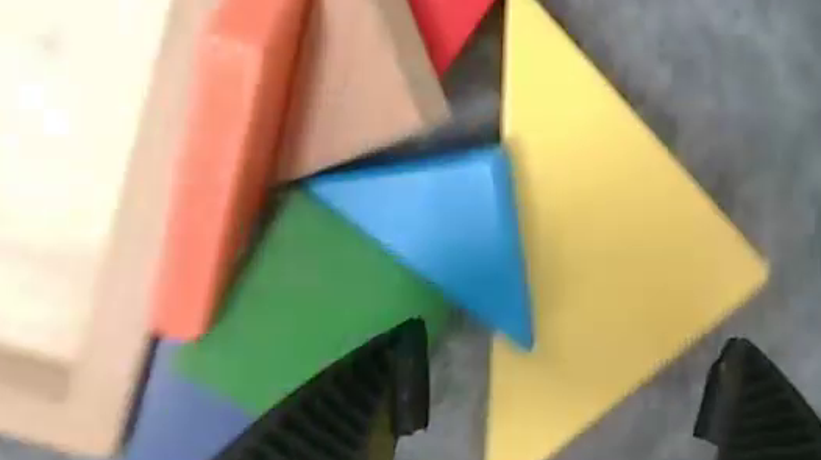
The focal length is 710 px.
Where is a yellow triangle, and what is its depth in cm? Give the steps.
Position in the image: (640, 265)
Edge pixels: (525, 243), (757, 254)
Apparent span = sqrt((757 - 525)**2 + (254 - 243)**2) = 232 px
Actual span ~ 3.9 cm
Distance = focal length * actual span / apparent span = 710 * 3.9 / 232 = 11.9 cm
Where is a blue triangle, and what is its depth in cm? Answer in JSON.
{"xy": [442, 211], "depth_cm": 11.4}
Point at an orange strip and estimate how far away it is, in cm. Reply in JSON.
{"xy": [247, 47], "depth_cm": 9.4}
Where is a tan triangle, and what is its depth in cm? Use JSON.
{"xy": [366, 94], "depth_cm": 11.1}
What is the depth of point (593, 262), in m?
0.122
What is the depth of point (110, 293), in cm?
12.1
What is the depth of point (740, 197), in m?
0.130
